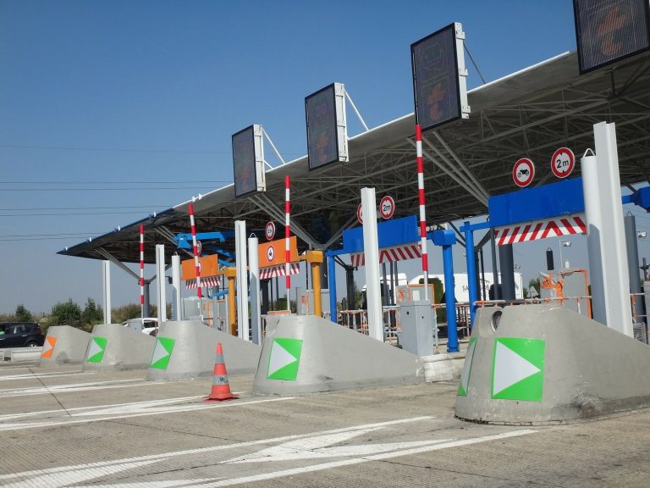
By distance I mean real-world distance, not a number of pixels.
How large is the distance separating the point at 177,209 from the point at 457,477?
120 feet

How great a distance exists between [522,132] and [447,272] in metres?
14.9

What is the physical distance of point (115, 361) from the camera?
18859 mm

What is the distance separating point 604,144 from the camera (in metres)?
10.2

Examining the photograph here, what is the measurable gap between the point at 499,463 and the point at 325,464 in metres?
1.33

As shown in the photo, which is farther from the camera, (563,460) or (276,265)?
(276,265)

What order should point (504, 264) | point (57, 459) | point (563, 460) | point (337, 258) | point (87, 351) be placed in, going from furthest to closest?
point (337, 258) > point (504, 264) > point (87, 351) > point (57, 459) > point (563, 460)

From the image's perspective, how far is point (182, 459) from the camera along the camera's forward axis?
6.16 m

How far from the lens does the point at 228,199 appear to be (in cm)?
3766

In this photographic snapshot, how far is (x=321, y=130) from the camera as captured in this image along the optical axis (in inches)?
1091

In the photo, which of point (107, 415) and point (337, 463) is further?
point (107, 415)

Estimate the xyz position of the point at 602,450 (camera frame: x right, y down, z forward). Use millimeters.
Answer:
(2185, 1625, 5730)

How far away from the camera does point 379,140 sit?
27.7 m

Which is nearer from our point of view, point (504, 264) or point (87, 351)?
point (87, 351)

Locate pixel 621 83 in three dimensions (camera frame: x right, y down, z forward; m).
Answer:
(9.13, -4.94, 22.38)

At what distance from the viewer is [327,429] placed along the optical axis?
7555mm

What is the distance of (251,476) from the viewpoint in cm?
535

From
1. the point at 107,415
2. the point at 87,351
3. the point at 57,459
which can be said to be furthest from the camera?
the point at 87,351

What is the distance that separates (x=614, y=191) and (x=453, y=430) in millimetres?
4831

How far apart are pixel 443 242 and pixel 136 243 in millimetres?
40309

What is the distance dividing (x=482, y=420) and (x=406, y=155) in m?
24.8

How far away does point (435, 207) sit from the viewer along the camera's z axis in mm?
42375

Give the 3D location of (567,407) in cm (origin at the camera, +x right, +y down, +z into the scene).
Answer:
(234, 158, 702)
